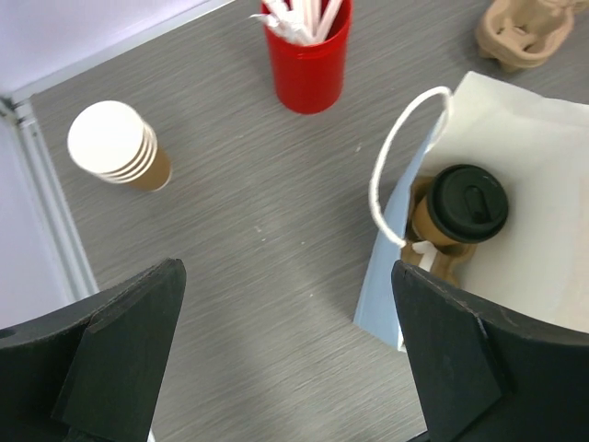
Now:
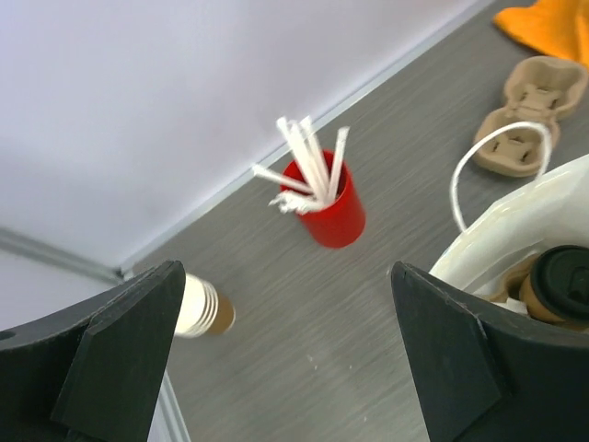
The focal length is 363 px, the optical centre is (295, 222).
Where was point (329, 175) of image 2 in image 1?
[319, 13]
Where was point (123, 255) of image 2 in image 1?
[18, 82]
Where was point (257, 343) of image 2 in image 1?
[196, 207]
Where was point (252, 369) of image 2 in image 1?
[188, 235]
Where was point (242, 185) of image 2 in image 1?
[191, 20]
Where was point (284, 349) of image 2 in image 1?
[229, 217]
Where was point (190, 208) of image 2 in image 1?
[120, 34]
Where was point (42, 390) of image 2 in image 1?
on the gripper
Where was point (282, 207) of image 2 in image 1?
[270, 24]
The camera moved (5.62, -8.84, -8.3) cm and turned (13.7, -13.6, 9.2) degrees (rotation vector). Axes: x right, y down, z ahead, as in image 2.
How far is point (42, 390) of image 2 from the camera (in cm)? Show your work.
Same point in image 1: it moves with the camera, so can't triangulate
Estimated depth ≈ 6.5 cm
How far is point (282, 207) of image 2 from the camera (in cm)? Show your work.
Same point in image 1: (270, 24)
Lens distortion: small
Corrected for the turn = (270, 24) rotated by (-13.7, 13.6, -9.2) degrees = (333, 124)
Disparity in y = 124 - 207 = -83 px
Pixels from centre = 124 - 222 = -98 px
Depth = (focal length × move down - pixels from centre × move ahead) / disparity = (363 × (-8.84) - (-98) × (-8.3)) / (-83) = (-3208.92 - 813.4) / (-83) = -4022.32 / (-83) = 48.5 cm
